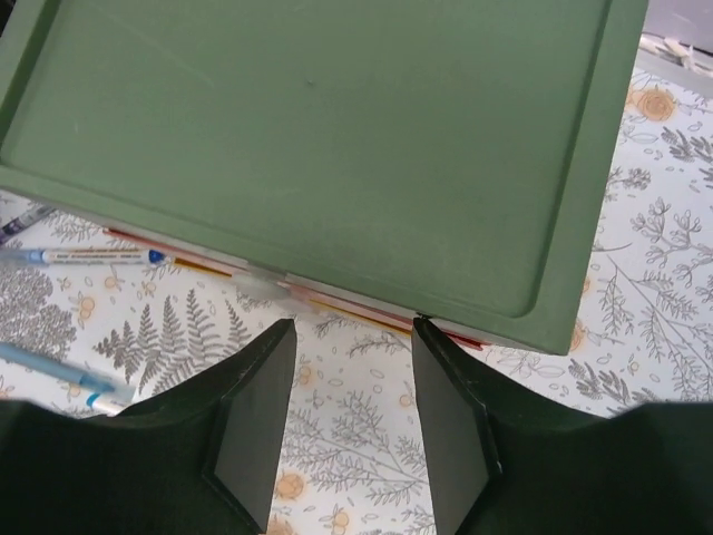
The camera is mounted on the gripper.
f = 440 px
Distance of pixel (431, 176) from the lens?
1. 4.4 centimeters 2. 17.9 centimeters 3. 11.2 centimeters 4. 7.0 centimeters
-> 3. 11.2 centimeters
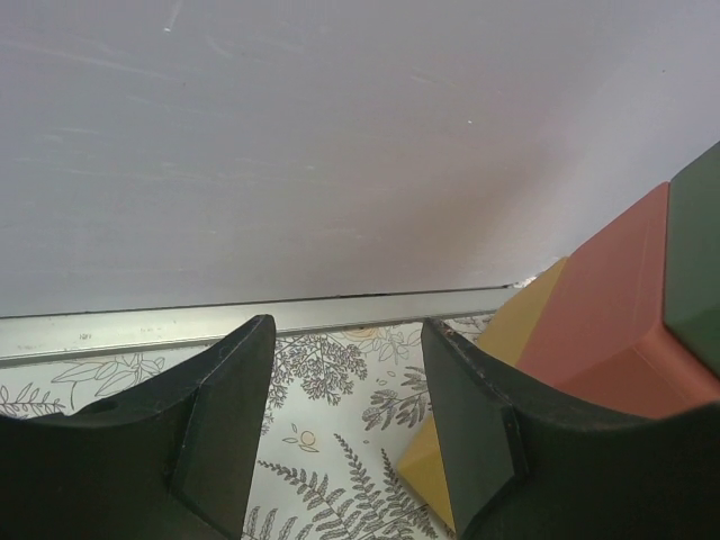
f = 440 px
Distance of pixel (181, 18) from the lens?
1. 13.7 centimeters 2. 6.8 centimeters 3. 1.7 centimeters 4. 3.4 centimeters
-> 1. 13.7 centimeters
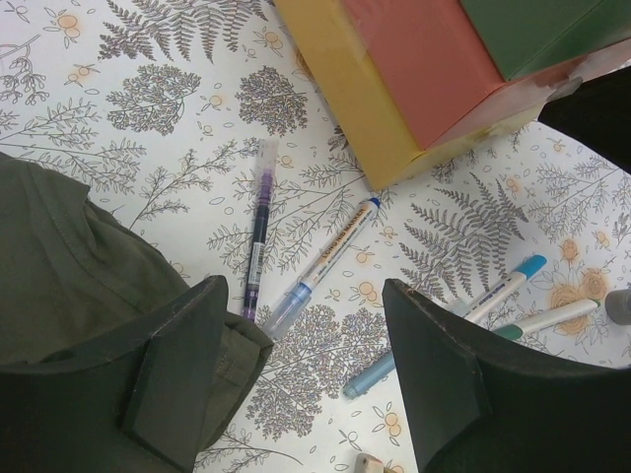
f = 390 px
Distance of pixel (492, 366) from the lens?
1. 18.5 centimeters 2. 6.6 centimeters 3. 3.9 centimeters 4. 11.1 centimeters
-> 2. 6.6 centimeters
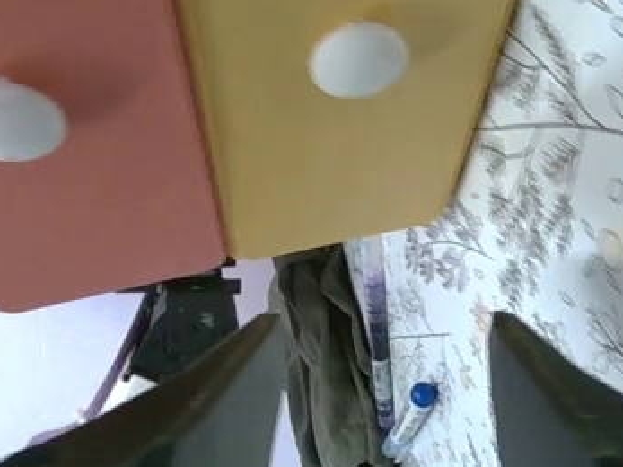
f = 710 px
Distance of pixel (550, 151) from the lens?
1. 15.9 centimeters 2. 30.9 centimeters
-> 1. 15.9 centimeters
